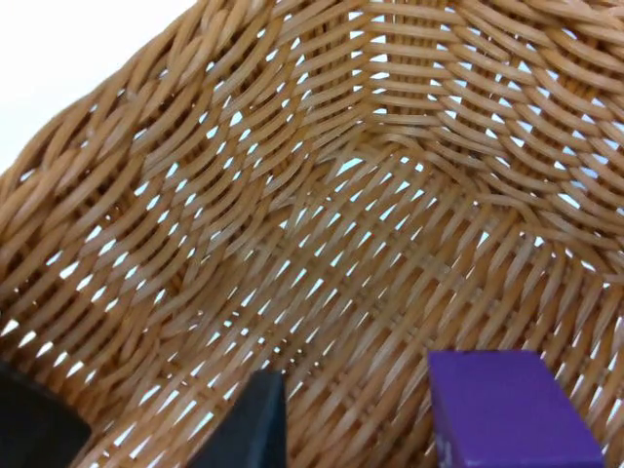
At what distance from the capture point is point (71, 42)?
0.436m

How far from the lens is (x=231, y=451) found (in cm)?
8.3

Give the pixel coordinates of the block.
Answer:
(512, 409)

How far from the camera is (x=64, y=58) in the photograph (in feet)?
1.406

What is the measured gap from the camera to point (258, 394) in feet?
0.336

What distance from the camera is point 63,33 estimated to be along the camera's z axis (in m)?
0.439

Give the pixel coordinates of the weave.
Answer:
[370, 194]
